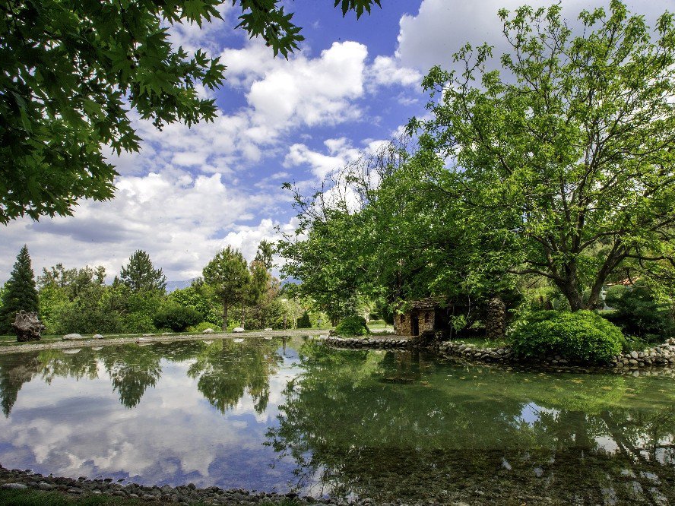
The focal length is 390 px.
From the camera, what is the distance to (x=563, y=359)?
12127 millimetres

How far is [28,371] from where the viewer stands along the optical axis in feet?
42.5

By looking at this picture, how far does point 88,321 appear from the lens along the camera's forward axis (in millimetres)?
28409

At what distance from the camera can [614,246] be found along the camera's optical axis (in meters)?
12.9

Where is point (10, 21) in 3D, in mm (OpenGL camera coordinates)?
(-2335, 1653, -2860)

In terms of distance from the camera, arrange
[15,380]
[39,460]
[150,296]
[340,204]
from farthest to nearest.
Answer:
1. [150,296]
2. [340,204]
3. [15,380]
4. [39,460]

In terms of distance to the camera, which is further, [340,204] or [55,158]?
[340,204]

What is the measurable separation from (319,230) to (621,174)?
17.2 metres

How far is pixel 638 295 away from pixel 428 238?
24.4 feet

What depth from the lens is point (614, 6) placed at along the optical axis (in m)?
12.3

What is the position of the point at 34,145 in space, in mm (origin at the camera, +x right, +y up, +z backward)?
(-2609, 927, -3445)

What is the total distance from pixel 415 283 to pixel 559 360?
6.47 m

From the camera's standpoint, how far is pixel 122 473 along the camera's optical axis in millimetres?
4895

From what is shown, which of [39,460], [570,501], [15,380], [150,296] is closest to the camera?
[570,501]

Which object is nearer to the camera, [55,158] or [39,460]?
[55,158]

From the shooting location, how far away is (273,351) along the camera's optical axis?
19.2 meters

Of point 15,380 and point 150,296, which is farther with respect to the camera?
point 150,296

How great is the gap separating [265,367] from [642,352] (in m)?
12.3

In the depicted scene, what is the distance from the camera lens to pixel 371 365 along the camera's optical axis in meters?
13.8

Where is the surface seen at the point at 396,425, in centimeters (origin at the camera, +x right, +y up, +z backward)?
(99, -288, -646)

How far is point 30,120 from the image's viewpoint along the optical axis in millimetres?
3162

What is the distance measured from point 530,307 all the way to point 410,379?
6127mm

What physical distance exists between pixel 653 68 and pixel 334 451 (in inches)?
569
